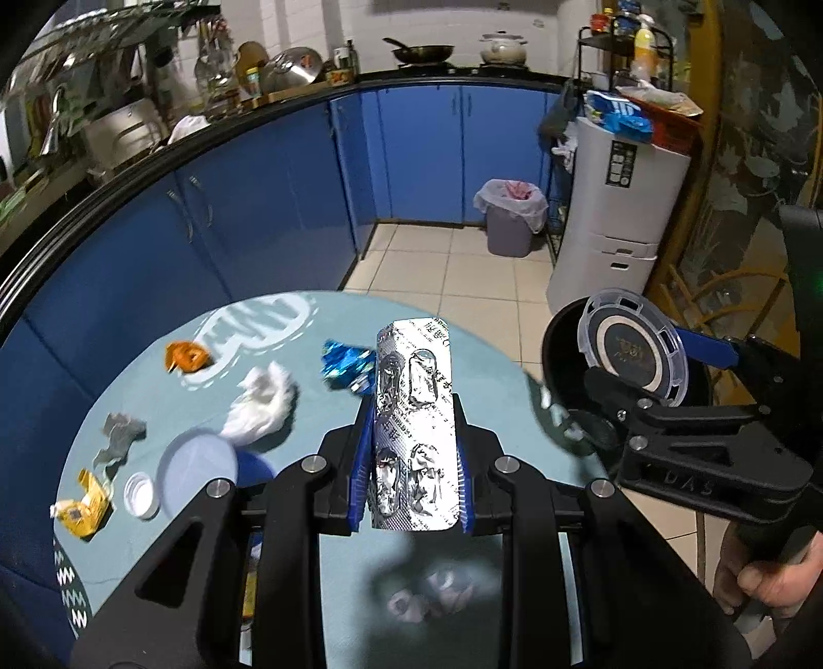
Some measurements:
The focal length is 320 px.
Out of the white crumpled tissue at [263, 407] and the silver foil blister pack at [414, 402], closest to the camera is the silver foil blister pack.
Of the two, the light blue round table at [352, 575] and the orange scrap at [185, 356], the one nearest the camera is the light blue round table.
distance from the light blue round table at [352, 575] to the blue tub at [201, 471] is roughly 11 centimeters
For the blue foil wrapper at [347, 363] versus the blue tub at [201, 471], closer to the camera is the blue tub.
